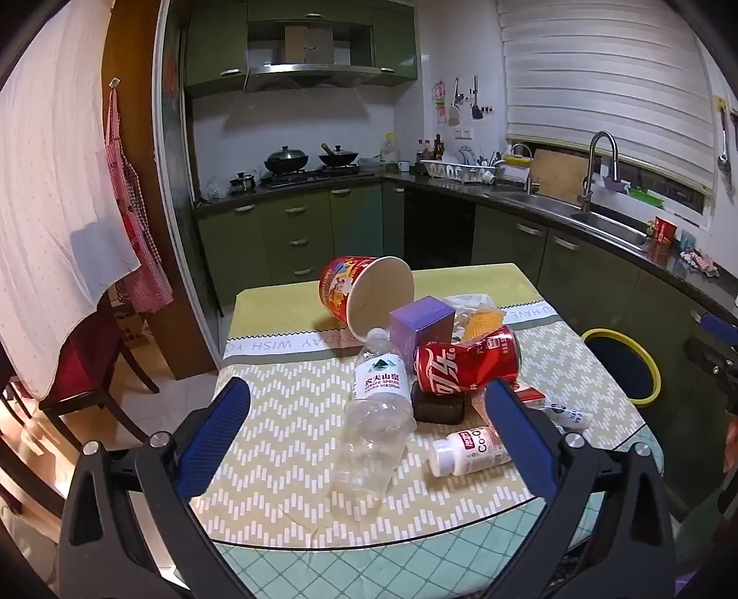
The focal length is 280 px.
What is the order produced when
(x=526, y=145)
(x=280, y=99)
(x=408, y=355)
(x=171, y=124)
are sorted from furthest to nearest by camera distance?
(x=280, y=99)
(x=526, y=145)
(x=171, y=124)
(x=408, y=355)

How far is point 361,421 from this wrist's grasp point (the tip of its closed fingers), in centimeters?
16.4

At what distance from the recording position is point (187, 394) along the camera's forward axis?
3.969 ft

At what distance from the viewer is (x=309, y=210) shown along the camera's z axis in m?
1.736

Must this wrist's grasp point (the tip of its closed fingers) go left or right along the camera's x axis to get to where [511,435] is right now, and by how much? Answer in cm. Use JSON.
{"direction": "right", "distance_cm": 5.0}

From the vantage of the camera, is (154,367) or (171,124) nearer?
(171,124)

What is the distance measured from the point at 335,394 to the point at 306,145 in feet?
7.100

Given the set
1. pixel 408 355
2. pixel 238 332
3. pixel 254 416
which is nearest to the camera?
pixel 254 416

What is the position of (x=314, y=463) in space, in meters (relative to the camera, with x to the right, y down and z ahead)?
(-0.055, 0.173, 0.266)

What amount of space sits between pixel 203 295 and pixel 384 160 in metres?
1.882

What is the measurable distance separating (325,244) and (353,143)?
3.301 ft

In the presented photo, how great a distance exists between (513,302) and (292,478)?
49.1 cm

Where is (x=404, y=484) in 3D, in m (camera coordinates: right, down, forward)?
(0.039, 0.182, 0.240)

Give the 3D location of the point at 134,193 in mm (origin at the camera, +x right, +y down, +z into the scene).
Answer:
(-920, -433, 789)

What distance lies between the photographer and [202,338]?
1.230 m

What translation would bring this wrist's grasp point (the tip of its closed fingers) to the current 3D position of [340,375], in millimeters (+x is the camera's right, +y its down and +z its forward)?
(-35, 66, 252)

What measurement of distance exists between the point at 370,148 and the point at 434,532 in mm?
2574

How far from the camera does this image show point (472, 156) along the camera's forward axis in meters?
1.663

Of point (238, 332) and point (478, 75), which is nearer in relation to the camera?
point (238, 332)

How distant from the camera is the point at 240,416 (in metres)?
0.095

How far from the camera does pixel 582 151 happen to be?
1049mm

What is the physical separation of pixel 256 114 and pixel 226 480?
2266 millimetres

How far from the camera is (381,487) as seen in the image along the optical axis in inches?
9.39

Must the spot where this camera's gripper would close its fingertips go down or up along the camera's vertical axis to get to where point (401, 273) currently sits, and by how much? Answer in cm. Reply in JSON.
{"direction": "up", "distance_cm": 7.8}

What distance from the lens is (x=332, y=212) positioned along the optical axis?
180.8 centimetres

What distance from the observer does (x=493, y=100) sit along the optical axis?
1366mm

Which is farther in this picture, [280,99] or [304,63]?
[280,99]
